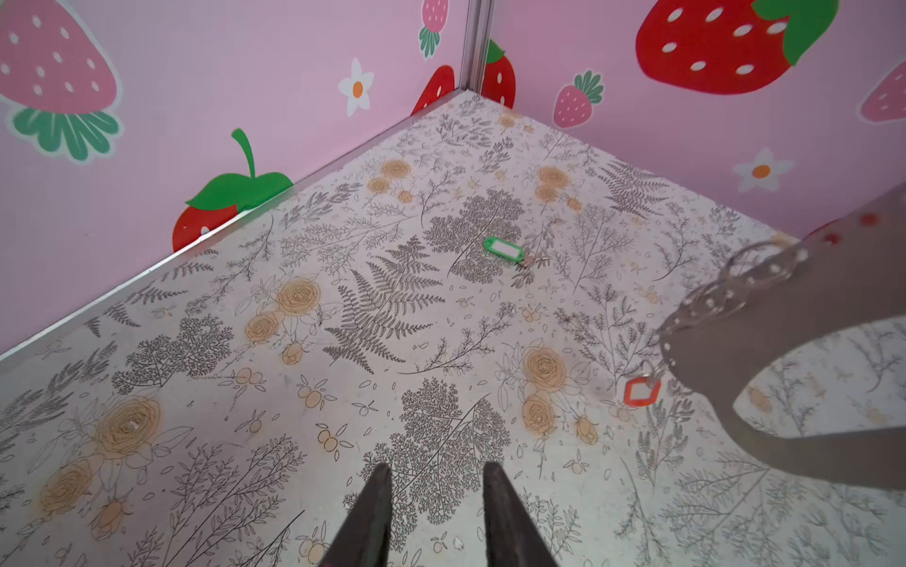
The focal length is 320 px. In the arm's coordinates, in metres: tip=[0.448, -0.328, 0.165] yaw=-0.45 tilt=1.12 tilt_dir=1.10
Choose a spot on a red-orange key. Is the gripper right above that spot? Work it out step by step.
Red-orange key: at (641, 391)
Where the gripper would land: (424, 524)
Error right in the picture: about 0.192 m
Error up in the picture: about 0.090 m
Picture right, in the arm's axes = (cos(yaw), sin(yaw)) = (cos(-0.45), sin(-0.45)) = (0.900, -0.435)
Picture up, in the arm's axes = (-sin(yaw), cos(yaw)) = (0.435, 0.900)
Move = error right * picture right + error up * picture up = 0.192 * (0.900, -0.435) + 0.090 * (0.435, 0.900) = (0.212, -0.003) m
New position = tip + move = (0.448, -0.328) + (0.212, -0.003) = (0.660, -0.331) m
Distance to move = sqrt(0.212^2 + (-0.003)^2) = 0.212 m
Lined up (within 0.02 m)? 0.212 >= 0.02, so no
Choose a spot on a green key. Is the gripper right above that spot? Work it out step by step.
Green key: at (504, 251)
Where the gripper would land: (424, 524)
Error right in the picture: about 0.085 m
Error up in the picture: about 0.239 m
Picture right, in the arm's axes = (cos(yaw), sin(yaw)) = (cos(-0.45), sin(-0.45)) = (0.900, -0.435)
Picture up, in the arm's axes = (-sin(yaw), cos(yaw)) = (0.435, 0.900)
Move = error right * picture right + error up * picture up = 0.085 * (0.900, -0.435) + 0.239 * (0.435, 0.900) = (0.180, 0.178) m
New position = tip + move = (0.448, -0.328) + (0.180, 0.178) = (0.628, -0.150) m
Distance to move = sqrt(0.180^2 + 0.178^2) = 0.253 m
Lined up (within 0.02 m)? 0.253 >= 0.02, so no
